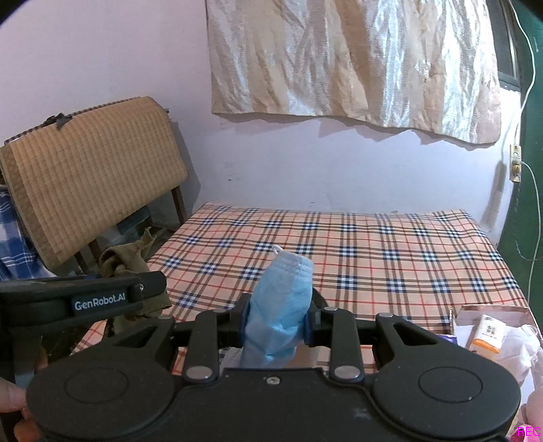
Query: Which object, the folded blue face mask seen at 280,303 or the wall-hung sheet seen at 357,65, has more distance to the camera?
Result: the wall-hung sheet
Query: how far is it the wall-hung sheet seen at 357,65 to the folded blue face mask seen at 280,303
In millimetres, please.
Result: about 1010 mm
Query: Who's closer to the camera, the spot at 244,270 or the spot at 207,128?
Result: the spot at 244,270
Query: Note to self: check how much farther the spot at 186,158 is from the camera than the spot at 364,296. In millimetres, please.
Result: about 818 mm
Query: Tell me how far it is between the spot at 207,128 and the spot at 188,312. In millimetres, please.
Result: about 980 mm
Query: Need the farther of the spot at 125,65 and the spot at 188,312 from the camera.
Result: the spot at 125,65
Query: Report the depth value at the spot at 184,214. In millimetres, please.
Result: about 1277 mm
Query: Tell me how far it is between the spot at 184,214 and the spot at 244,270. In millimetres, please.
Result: about 895 mm
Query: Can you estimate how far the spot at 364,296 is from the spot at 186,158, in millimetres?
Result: about 1158 mm
